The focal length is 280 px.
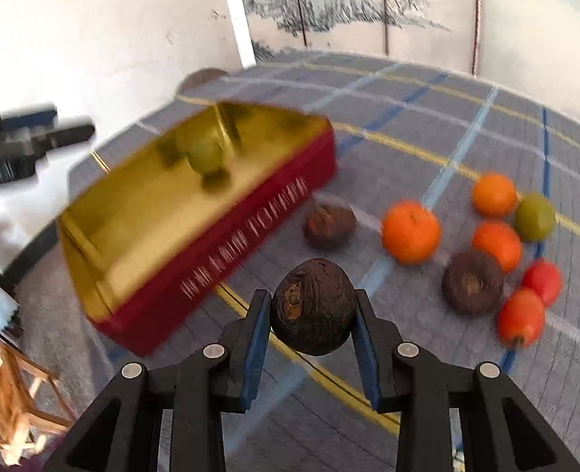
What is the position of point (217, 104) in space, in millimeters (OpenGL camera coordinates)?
(-88, 155, -299)

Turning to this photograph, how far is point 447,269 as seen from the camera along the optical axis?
14.1 centimetres

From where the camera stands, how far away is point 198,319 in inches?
6.81

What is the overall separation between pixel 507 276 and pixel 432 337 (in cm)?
7.3

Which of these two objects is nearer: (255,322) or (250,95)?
(255,322)

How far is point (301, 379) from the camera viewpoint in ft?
0.447

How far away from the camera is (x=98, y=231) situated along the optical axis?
0.839ft

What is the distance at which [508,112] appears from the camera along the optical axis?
0.284 m

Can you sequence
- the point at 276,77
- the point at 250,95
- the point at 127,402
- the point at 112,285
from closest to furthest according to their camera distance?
the point at 127,402 → the point at 112,285 → the point at 250,95 → the point at 276,77

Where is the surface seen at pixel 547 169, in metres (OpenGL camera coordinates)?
(0.274, 0.070, -0.200)

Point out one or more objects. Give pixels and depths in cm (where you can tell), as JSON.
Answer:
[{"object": "wooden chair", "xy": [2, 408]}, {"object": "red toffee tin", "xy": [239, 245], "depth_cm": 18.9}, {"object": "dark brown wrinkled fruit", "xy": [314, 306], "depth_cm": 9.7}, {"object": "green fruit", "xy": [534, 217], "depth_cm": 14.6}]

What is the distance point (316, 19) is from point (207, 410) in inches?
57.67

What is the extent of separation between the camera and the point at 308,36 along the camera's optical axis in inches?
45.34

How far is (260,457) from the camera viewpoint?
11.0 centimetres

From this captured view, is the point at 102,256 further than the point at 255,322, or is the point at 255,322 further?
the point at 102,256

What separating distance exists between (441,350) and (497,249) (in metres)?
0.070

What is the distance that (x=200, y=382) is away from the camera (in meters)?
0.063

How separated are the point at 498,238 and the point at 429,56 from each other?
3.066 ft
